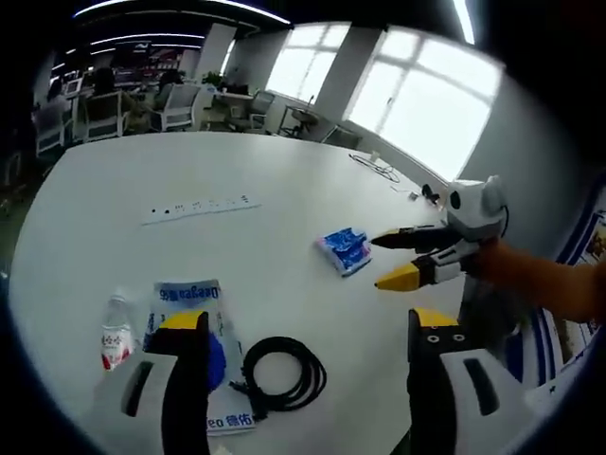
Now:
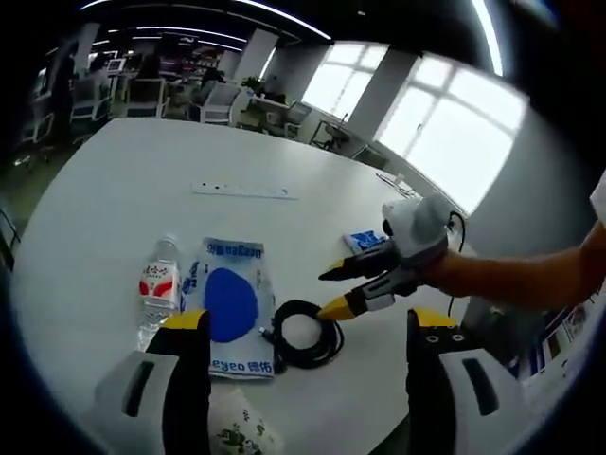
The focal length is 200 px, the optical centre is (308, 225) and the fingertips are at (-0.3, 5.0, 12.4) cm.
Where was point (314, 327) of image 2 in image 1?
[292, 364]
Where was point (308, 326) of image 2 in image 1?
[285, 365]
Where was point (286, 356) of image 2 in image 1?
[264, 406]
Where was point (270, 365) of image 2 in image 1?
[249, 417]
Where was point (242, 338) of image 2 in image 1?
[214, 394]
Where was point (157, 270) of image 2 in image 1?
[111, 340]
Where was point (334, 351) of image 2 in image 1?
[318, 390]
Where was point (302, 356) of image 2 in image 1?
[282, 402]
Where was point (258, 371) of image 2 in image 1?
[237, 425]
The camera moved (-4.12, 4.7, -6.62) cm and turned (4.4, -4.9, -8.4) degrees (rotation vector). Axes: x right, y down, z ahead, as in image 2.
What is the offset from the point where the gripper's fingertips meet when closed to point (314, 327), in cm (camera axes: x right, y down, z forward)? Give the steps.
Same point in image 1: (292, 364)
Lens distortion: too large to triangulate
Estimated depth ≈ 27.8 cm
Right of the camera ≈ 0.9 cm
Down from the camera ≈ 15.6 cm
Offset = (right, down, depth) − fingertips = (0.9, 15.6, 27.8) − (-0.3, 5.0, 12.4) = (1.2, 10.6, 15.4) cm
Would closing now pinch that exact spot? no
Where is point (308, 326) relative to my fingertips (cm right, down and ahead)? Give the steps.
Same point in image 1: (285, 365)
Lens distortion: too large to triangulate
Estimated depth ≈ 27.5 cm
Right of the camera ≈ -0.1 cm
Down from the camera ≈ 15.3 cm
Offset = (right, down, depth) − fingertips = (-0.1, 15.3, 27.5) − (-0.3, 5.0, 12.4) = (0.2, 10.3, 15.1) cm
Would closing now pinch that exact spot? no
